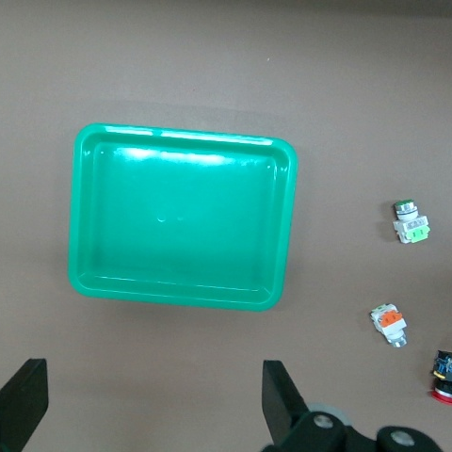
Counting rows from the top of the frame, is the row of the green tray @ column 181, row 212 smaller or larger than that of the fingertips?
Smaller
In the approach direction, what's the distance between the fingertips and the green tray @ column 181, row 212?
16.5 inches
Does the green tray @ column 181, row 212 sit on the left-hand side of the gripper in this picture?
No
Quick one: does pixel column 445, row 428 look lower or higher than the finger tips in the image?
Lower
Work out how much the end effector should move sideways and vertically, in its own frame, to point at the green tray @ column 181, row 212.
Right 0.5 inches, up 2.1 inches
